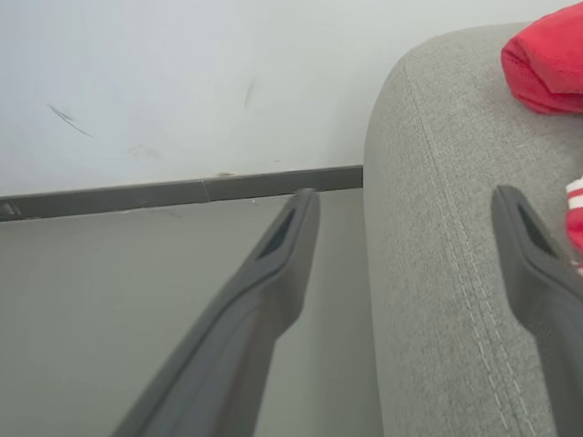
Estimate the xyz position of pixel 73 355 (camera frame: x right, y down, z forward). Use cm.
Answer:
(-27.9, 18.0, 63.2)

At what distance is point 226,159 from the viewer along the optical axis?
76.8 cm

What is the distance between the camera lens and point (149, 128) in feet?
2.425

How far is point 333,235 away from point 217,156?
23.3cm

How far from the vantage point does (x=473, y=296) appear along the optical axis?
18.1 cm

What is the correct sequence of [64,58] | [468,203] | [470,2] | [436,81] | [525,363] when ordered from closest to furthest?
[525,363] → [468,203] → [436,81] → [470,2] → [64,58]

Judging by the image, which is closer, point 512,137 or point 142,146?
point 512,137

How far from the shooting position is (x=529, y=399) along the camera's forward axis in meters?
0.139

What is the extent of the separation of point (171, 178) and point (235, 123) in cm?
15.7

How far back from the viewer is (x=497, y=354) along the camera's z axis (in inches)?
6.18

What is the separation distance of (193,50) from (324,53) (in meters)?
0.182

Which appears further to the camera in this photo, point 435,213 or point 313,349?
point 313,349

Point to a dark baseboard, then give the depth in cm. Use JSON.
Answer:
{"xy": [127, 193], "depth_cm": 81.8}

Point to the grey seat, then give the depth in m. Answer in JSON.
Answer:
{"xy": [453, 242], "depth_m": 0.210}

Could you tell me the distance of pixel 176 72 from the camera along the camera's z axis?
0.674 m

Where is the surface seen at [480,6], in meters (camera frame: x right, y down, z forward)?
(0.261, -0.297, 0.569)

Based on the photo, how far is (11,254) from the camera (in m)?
0.797

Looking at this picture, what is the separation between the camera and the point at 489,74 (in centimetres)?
28.4

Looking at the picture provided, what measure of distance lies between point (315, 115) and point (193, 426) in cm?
66.8
